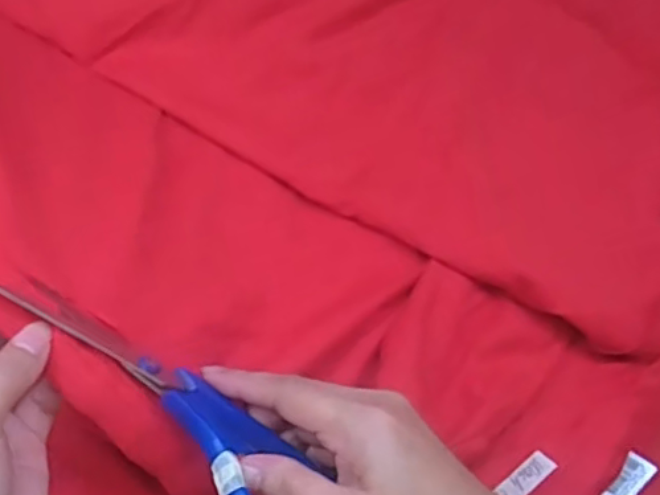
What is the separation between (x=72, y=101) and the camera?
0.425 metres

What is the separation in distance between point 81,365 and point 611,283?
282mm

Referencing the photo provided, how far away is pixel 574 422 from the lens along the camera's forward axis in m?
0.410

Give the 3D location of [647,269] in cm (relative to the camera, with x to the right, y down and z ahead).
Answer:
(17.2, 1.5, 44.0)

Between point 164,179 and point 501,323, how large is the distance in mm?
199

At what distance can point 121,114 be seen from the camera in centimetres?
43.6

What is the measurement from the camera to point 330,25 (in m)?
0.462

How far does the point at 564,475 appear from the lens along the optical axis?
1.316 ft

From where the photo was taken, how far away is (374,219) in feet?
1.435

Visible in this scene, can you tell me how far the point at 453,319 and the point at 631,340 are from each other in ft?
0.318

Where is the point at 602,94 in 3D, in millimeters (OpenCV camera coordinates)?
(152, -83, 467)

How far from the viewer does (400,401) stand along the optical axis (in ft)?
1.096

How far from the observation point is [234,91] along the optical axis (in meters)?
0.461

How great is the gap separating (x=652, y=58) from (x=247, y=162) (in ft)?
0.793

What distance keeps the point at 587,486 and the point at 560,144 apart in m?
0.190

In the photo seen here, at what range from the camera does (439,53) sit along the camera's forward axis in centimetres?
46.2

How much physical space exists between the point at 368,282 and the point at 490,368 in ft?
0.257

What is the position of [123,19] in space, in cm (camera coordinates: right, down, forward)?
(-12.2, -13.1, 45.3)
